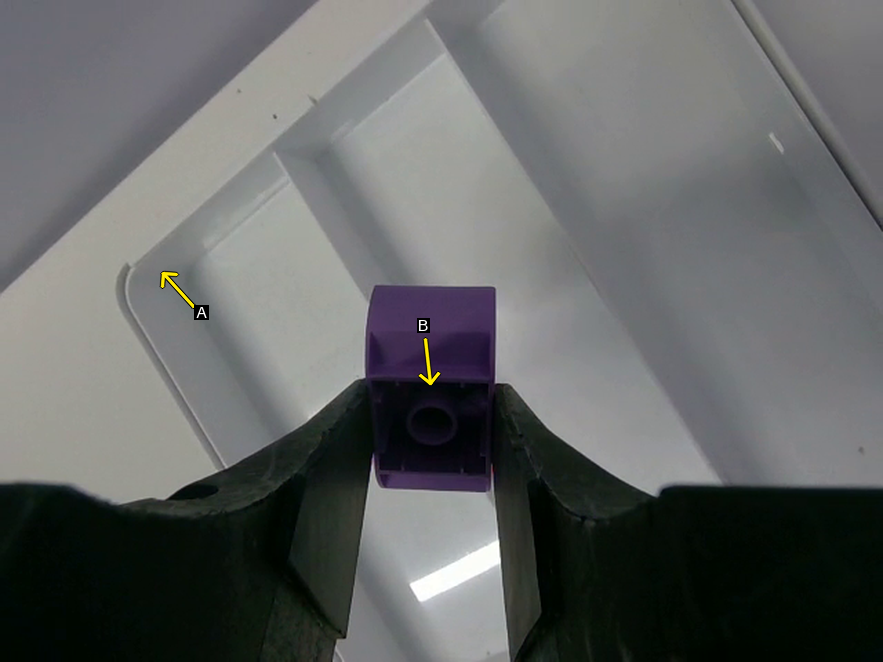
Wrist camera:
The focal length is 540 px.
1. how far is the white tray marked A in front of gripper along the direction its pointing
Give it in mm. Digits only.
105
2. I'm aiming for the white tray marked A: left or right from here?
left
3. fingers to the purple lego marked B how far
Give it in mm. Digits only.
14
